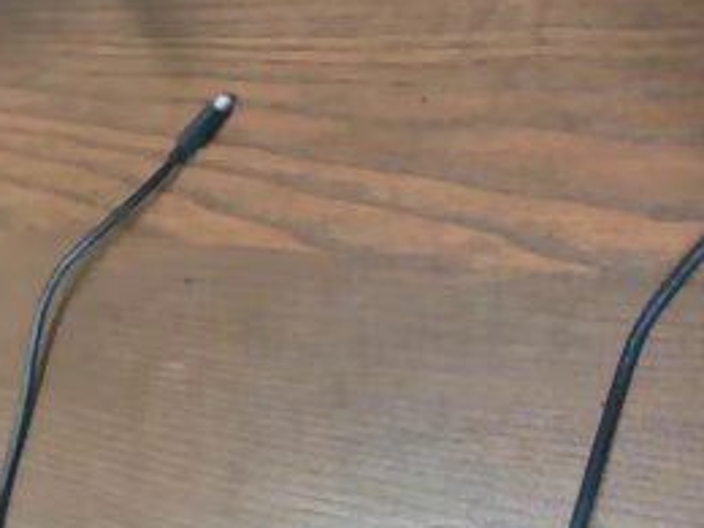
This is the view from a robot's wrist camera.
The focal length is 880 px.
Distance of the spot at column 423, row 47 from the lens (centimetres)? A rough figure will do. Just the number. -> 35
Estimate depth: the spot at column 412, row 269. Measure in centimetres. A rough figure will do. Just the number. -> 33
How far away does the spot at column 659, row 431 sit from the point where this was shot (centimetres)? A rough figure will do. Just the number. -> 29
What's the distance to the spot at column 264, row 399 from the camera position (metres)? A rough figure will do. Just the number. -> 0.34
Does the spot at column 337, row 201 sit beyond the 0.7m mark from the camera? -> No
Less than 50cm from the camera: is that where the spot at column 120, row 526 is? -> Yes
